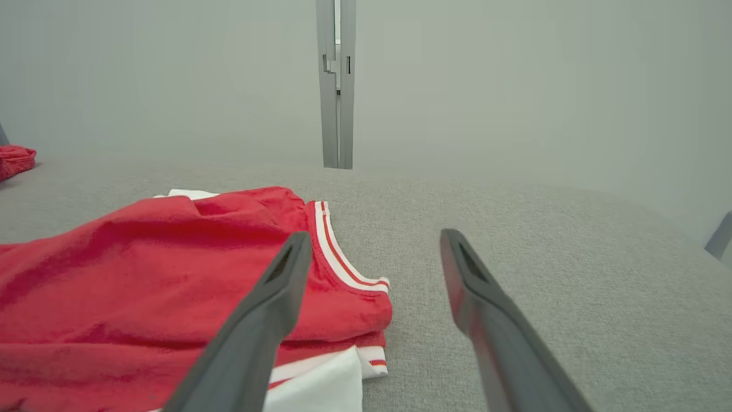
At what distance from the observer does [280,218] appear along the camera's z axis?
0.32 metres

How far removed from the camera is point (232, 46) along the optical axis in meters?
0.72

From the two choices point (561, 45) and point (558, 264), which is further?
point (561, 45)

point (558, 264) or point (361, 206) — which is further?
point (361, 206)

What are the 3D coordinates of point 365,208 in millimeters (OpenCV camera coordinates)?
(-1, 3, 382)

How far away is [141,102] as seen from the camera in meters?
0.81

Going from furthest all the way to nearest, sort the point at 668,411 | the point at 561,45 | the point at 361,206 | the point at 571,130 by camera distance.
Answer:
the point at 571,130
the point at 561,45
the point at 361,206
the point at 668,411

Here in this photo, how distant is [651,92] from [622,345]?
0.68m

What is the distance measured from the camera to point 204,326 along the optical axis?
0.20 meters

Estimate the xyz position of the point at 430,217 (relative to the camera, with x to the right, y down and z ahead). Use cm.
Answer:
(7.6, 1.4, 37.5)

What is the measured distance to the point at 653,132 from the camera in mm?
698

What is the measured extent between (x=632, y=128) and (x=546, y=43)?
27.7 centimetres

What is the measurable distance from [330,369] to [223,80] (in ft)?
2.51

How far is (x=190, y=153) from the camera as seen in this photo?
0.86m

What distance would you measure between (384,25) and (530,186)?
443 millimetres

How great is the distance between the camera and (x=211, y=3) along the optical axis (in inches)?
27.00

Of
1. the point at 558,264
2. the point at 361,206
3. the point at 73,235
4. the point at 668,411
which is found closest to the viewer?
the point at 668,411

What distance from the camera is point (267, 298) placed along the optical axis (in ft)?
0.26

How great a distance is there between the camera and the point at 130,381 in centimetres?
18.2

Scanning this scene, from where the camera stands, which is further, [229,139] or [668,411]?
[229,139]

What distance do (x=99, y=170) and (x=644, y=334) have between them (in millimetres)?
663

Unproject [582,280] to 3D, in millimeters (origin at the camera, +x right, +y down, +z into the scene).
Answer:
(201, 69, 295)

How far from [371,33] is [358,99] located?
137mm
